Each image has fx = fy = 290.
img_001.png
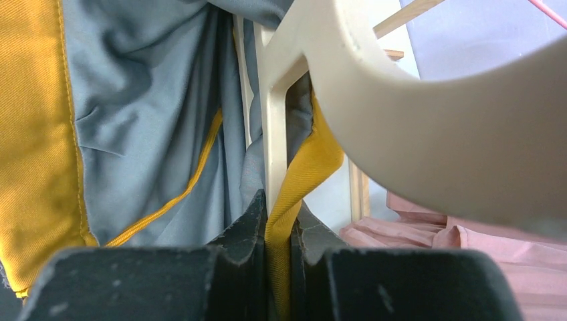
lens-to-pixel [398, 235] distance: 36.1 centimeters
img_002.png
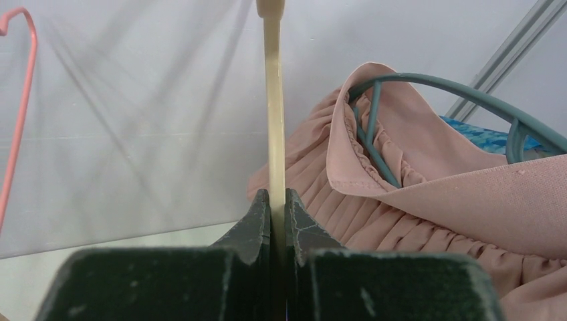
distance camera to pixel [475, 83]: 53.2 centimeters
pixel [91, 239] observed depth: 49.8 centimeters
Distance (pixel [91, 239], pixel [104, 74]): 32.5 centimeters
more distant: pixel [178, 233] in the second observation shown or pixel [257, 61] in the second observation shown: pixel [178, 233] in the second observation shown
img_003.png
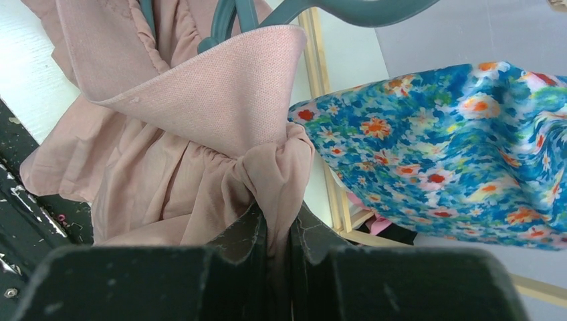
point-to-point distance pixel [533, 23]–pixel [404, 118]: 39.6 centimeters
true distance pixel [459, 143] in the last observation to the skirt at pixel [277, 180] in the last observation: 29.5 centimeters
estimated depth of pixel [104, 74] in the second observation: 31.5 centimeters
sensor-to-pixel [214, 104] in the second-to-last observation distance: 39.0 centimeters
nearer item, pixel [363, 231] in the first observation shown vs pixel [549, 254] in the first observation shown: pixel [549, 254] in the first observation shown
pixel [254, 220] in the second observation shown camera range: 9.9 centimeters
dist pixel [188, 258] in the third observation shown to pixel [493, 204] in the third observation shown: 44.5 centimeters
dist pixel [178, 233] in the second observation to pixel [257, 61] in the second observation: 37.4 centimeters
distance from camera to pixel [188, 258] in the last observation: 3.4 centimeters
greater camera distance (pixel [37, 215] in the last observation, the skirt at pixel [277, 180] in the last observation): pixel [37, 215] in the last observation
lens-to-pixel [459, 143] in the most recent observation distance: 32.0 centimeters
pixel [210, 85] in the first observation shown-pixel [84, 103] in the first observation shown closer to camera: pixel [84, 103] in the first observation shown
